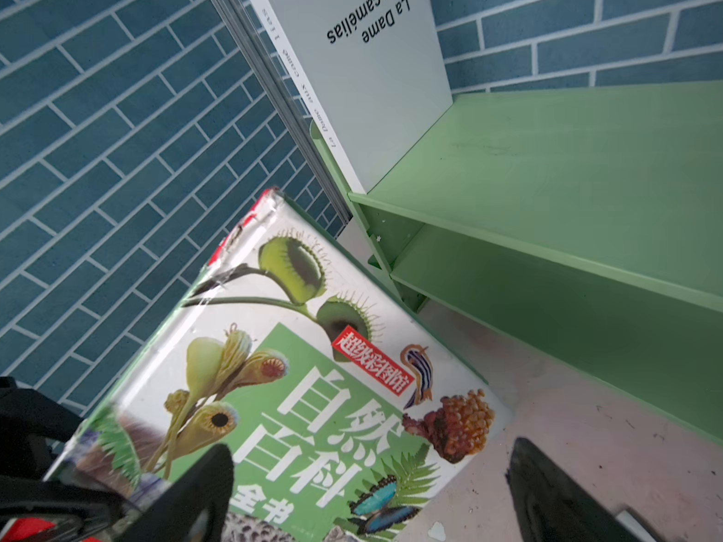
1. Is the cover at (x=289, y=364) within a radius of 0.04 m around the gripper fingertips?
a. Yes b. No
b.
